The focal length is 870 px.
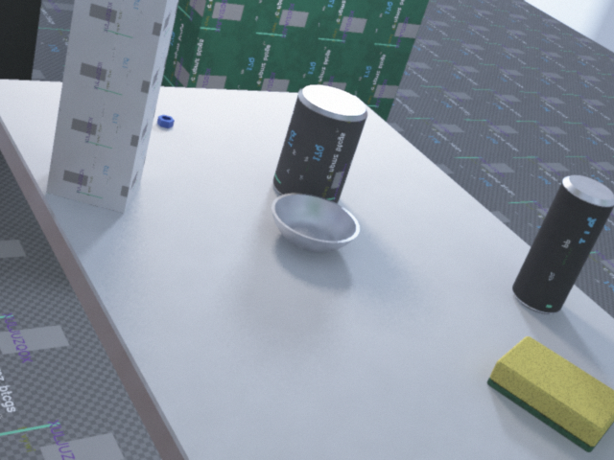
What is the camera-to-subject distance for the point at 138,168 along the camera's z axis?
0.812m

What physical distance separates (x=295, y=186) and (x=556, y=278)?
275 millimetres

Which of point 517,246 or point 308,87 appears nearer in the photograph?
point 308,87

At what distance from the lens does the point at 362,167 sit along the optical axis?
1027 millimetres

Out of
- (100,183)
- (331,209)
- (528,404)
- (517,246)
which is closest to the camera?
(528,404)

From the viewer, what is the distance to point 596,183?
2.677 feet

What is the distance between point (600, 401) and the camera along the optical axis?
2.306ft

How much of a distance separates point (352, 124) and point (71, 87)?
10.64 inches

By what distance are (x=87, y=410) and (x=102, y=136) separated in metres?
1.066

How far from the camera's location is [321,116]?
0.849m

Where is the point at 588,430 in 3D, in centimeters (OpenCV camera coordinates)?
(22.2, 15.9, 67.7)

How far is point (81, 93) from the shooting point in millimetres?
741

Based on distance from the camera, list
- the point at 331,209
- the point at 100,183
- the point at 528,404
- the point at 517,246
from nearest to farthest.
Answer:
the point at 528,404, the point at 100,183, the point at 331,209, the point at 517,246

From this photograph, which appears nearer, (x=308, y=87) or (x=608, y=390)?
(x=608, y=390)

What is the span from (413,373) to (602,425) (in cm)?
15.3

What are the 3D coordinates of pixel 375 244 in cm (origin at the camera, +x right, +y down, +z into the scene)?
(6.9, 1.5, 87.6)

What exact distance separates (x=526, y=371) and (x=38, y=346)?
133.6 centimetres

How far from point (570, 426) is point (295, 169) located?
0.369 metres

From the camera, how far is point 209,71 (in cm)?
178.8

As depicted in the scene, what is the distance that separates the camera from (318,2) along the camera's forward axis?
1.823m

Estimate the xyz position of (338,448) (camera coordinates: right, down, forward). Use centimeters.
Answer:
(2.2, 15.4, 61.1)

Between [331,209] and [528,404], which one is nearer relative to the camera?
[528,404]

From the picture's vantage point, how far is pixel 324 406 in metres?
0.646
